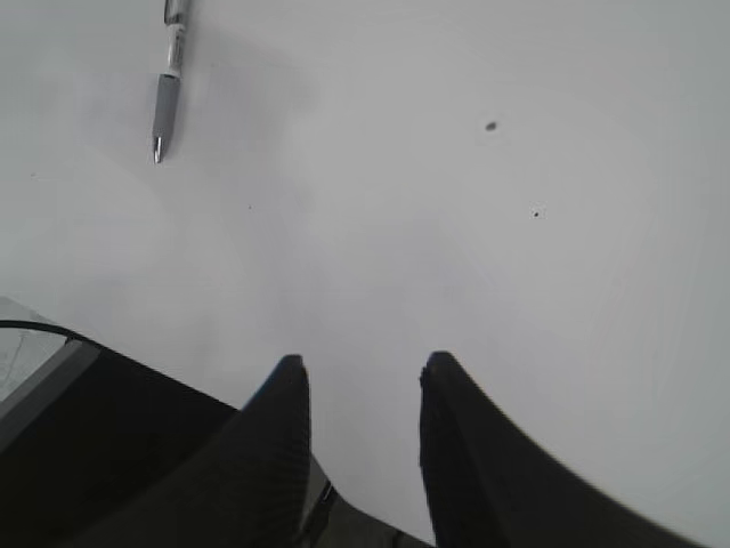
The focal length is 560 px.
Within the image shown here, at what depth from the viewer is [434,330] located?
36.0cm

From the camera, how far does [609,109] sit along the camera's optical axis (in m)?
0.36

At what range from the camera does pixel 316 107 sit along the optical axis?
364 millimetres

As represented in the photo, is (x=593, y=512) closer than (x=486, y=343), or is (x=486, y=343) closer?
(x=593, y=512)

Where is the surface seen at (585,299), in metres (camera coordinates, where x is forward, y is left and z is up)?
(0.357, -0.138, -0.030)

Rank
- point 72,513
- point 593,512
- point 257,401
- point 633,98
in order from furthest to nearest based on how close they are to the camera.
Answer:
point 72,513
point 633,98
point 257,401
point 593,512

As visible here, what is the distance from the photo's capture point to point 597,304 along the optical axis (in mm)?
356

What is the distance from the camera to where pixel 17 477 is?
500 mm

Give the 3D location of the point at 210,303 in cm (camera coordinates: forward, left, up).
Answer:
(36.6, 10.2, -3.3)

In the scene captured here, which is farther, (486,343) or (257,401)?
(486,343)

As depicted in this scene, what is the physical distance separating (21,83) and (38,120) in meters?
0.03

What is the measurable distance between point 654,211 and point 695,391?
0.12m

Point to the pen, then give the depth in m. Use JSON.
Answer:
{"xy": [169, 96], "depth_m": 0.359}

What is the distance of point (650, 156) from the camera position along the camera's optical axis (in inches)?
14.00

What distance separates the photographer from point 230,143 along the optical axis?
36.6cm

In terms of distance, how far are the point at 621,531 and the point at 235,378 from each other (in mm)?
328

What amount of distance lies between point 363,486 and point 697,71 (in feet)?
1.11

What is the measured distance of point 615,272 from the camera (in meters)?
0.36
